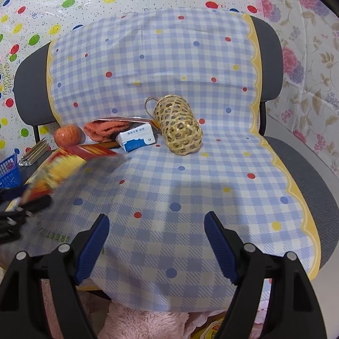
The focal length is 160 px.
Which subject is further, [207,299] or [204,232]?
[204,232]

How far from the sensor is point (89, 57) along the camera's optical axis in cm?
29.0

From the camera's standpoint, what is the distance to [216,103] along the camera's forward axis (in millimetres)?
367

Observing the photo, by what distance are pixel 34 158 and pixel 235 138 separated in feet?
1.80

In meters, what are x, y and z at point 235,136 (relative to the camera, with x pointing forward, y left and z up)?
(0.366, -0.163, 0.081)

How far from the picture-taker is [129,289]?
13.5 centimetres

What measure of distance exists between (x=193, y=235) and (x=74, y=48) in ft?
1.62

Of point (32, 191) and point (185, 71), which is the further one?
point (185, 71)

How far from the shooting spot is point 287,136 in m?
0.51

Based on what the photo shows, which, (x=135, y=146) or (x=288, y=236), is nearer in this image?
(x=288, y=236)

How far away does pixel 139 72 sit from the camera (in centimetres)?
32.3

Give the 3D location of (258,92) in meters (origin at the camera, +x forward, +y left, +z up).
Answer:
(0.330, -0.230, 0.195)

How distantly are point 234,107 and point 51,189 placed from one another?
417 mm

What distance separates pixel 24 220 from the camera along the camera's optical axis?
107 millimetres

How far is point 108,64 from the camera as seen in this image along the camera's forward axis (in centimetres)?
30.3

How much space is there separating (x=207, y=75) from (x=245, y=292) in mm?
392

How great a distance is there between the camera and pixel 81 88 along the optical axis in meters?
0.33

